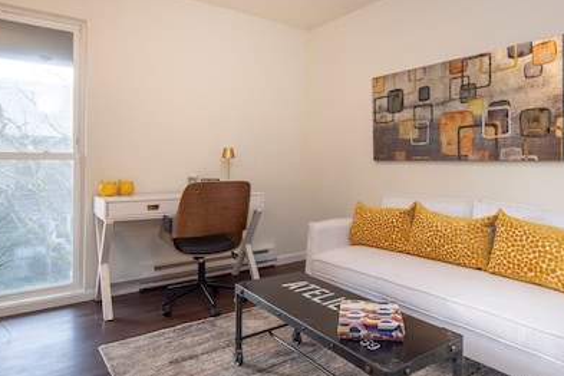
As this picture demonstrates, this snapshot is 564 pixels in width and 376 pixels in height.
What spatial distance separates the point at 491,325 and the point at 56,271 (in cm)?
303

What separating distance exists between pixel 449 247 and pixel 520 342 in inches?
31.9

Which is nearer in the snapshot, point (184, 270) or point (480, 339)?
point (480, 339)

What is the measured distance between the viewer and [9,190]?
3088 millimetres

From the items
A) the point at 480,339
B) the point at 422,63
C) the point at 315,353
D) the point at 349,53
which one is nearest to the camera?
the point at 480,339

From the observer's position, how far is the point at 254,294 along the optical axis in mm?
1984

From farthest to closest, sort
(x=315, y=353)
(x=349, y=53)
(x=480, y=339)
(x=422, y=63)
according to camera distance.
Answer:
(x=349, y=53) → (x=422, y=63) → (x=315, y=353) → (x=480, y=339)

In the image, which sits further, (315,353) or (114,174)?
(114,174)

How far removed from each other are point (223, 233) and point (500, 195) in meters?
1.98

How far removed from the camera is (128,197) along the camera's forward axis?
9.90 ft

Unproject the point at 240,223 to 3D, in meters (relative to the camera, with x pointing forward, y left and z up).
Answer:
(3.07, 0.28, -0.26)

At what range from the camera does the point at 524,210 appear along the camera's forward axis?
6.87 feet

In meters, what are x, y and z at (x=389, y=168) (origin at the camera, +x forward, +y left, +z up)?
(3.21, -0.93, 0.17)

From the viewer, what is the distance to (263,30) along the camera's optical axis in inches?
152

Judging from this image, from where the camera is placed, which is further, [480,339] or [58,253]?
[58,253]

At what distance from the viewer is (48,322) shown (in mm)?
2895

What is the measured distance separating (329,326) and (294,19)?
3142 millimetres

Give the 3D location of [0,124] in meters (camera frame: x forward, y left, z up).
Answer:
(3.02, 1.88, 0.45)

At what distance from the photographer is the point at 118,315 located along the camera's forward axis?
2.95 metres

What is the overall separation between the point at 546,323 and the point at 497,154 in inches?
47.9

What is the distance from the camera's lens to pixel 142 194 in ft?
11.0

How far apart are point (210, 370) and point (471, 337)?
50.7 inches

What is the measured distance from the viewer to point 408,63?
9.74 feet
